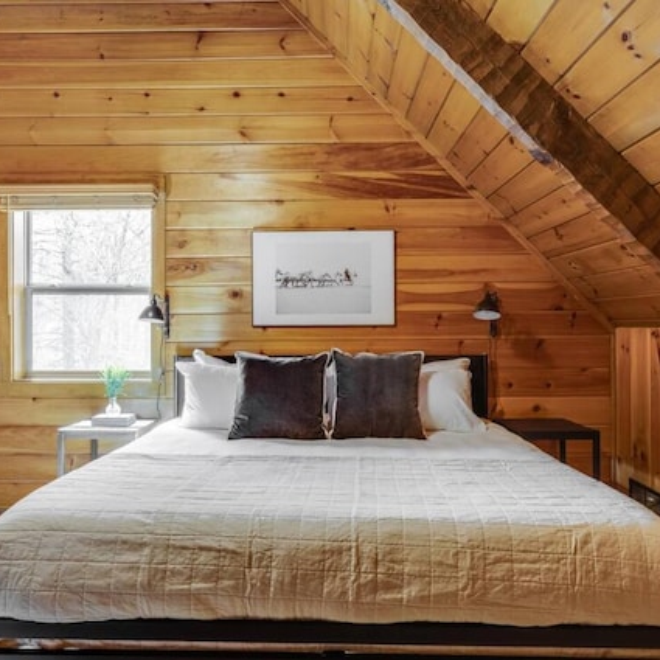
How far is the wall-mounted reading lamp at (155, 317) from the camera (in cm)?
347.3
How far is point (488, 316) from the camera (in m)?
3.381
